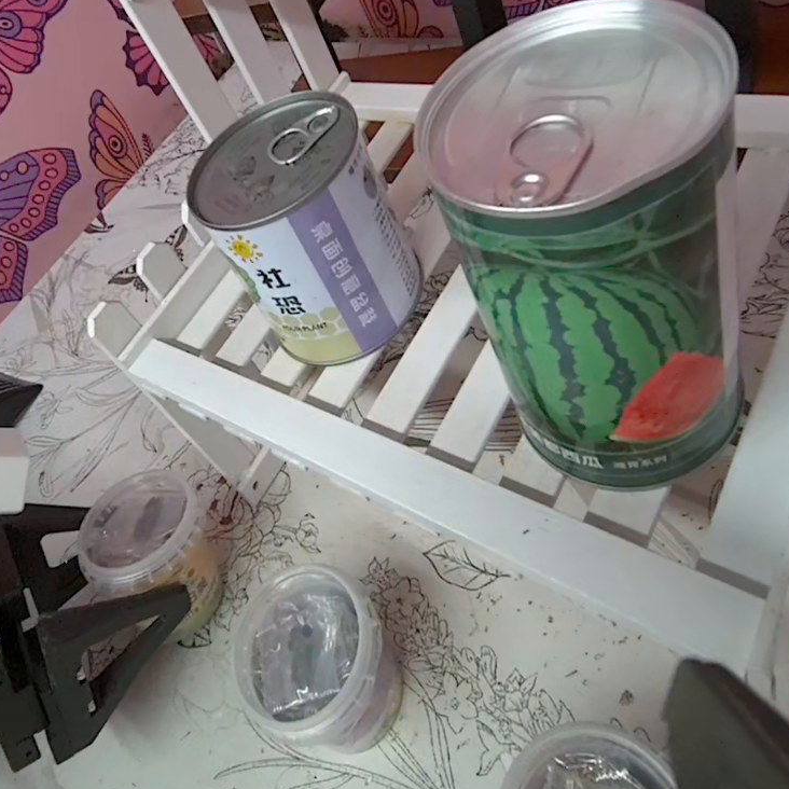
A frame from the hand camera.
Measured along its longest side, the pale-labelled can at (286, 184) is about 10.8 centimeters.
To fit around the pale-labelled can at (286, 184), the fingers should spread 6.4 centimeters.
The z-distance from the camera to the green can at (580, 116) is 17.5 centimeters.
